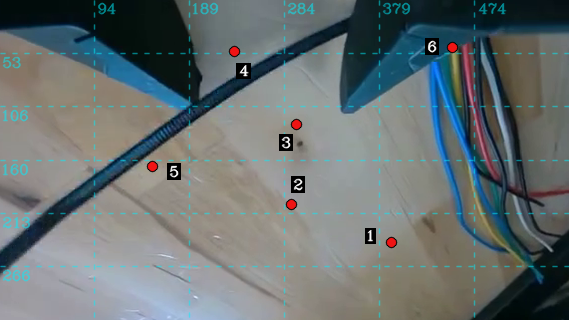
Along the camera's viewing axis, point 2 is 144 millimetres out.
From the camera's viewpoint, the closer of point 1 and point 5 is point 5.
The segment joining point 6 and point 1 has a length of 137 millimetres.
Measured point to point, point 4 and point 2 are 70 millimetres apart.
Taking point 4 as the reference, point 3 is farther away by 20 millimetres.
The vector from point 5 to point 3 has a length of 54 millimetres.
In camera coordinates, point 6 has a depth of 61 millimetres.
